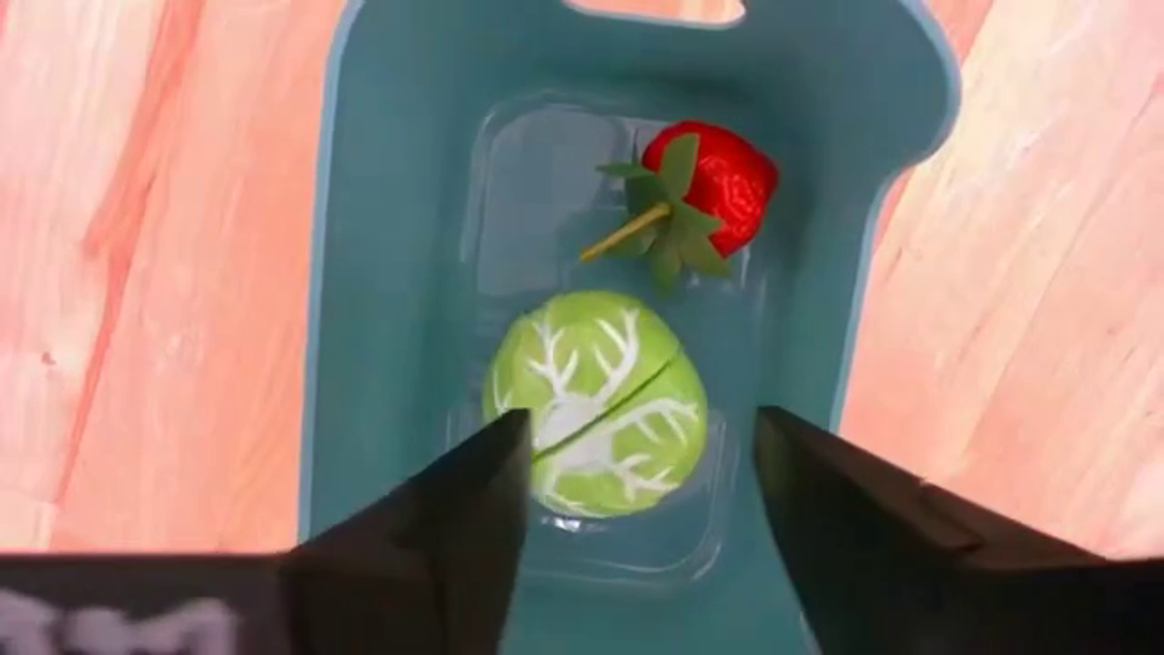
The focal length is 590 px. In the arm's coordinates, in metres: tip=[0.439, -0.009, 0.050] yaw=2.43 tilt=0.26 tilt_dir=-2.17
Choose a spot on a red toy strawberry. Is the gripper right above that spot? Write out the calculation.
Red toy strawberry: pixel (701, 184)
Where the gripper would land: (636, 410)
Gap right in the picture: about 0.015 m
Gap up in the picture: about 0.050 m
Picture right, in the arm's axes = (cos(yaw), sin(yaw)) = (cos(2.43), sin(2.43)) = (-0.757, 0.653)
Picture up, in the arm's axes = (-sin(yaw), cos(yaw)) = (-0.653, -0.757)
Move = gap right * picture right + gap up * picture up = 0.015 * (-0.757, 0.653) + 0.050 * (-0.653, -0.757) = (-0.044, -0.028) m
Target = tip + move = (0.439, -0.009) + (-0.044, -0.028) = (0.395, -0.037) m
Distance to move = sqrt((-0.044)^2 + (-0.028)^2) = 0.052 m
Lined up (within 0.02 m)? 0.052 >= 0.02, so no
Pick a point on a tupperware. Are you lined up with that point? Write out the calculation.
Tupperware: pixel (495, 93)
Where the gripper would land: (636, 410)
Gap right in the picture: about -0.036 m
Gap up in the picture: about 0.076 m
Picture right, in the arm's axes = (cos(yaw), sin(yaw)) = (cos(2.43), sin(2.43)) = (-0.757, 0.653)
Picture up, in the arm's axes = (-sin(yaw), cos(yaw)) = (-0.653, -0.757)
Move = gap right * picture right + gap up * picture up = -0.036 * (-0.757, 0.653) + 0.076 * (-0.653, -0.757) = (-0.022, -0.081) m
Target = tip + move = (0.439, -0.009) + (-0.022, -0.081) = (0.417, -0.090) m
Distance to move = sqrt((-0.022)^2 + (-0.081)^2) = 0.084 m
Lined up (within 0.02 m)? 0.084 >= 0.02, so no
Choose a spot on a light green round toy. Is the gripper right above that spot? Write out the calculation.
Light green round toy: pixel (592, 366)
Where the gripper would land: (636, 410)
Gap right in the picture: about -0.010 m
Gap up in the picture: about 0.009 m
Picture right, in the arm's axes = (cos(yaw), sin(yaw)) = (cos(2.43), sin(2.43)) = (-0.757, 0.653)
Picture up, in the arm's axes = (-sin(yaw), cos(yaw)) = (-0.653, -0.757)
Move = gap right * picture right + gap up * picture up = -0.010 * (-0.757, 0.653) + 0.009 * (-0.653, -0.757) = (0.002, -0.013) m
Target = tip + move = (0.439, -0.009) + (0.002, -0.013) = (0.441, -0.022) m
Distance to move = sqrt(0.002^2 + (-0.013)^2) = 0.013 m
Lined up (within 0.02 m)? 0.013 < 0.02, so yes
